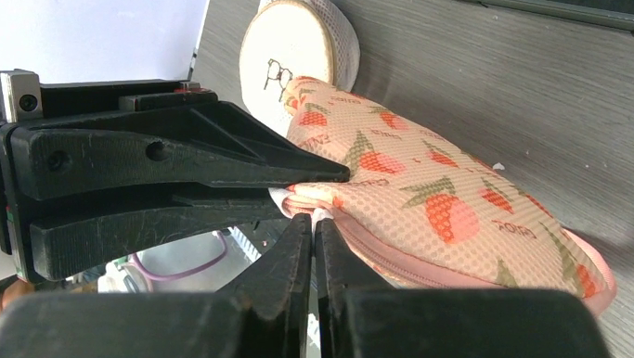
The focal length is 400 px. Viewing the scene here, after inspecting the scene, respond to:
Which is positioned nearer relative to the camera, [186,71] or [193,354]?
[193,354]

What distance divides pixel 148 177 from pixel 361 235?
8.4 cm

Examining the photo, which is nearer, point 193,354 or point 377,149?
point 193,354

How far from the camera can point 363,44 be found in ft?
1.507

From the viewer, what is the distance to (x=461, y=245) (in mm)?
155

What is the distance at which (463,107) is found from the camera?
1.230 ft

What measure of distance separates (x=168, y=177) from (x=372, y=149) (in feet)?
0.290

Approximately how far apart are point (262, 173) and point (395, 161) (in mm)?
60

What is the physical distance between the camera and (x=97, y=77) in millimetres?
753

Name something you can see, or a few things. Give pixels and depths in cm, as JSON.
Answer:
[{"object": "pink zipper", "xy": [410, 268], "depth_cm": 14.9}]

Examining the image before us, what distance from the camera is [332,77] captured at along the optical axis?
41.9 cm

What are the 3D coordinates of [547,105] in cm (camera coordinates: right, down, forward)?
(18.8, -6.0, 32.3)

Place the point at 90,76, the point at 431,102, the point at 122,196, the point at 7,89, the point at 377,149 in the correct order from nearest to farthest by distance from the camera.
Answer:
the point at 7,89 < the point at 122,196 < the point at 377,149 < the point at 431,102 < the point at 90,76

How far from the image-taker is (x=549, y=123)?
0.322 metres

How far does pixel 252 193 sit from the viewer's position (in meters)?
0.177

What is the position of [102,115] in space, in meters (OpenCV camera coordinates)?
(-0.080, -0.024, 0.149)

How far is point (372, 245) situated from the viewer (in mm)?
153
